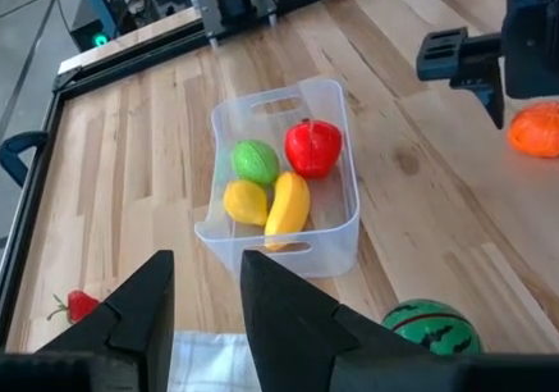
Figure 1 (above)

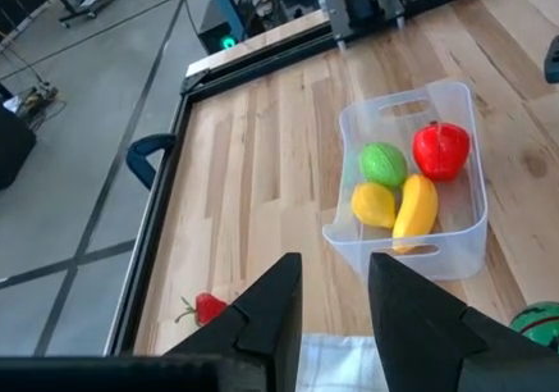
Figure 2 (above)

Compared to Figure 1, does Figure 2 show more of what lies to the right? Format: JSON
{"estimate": "no"}
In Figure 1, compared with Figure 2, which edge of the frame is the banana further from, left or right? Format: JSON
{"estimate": "right"}
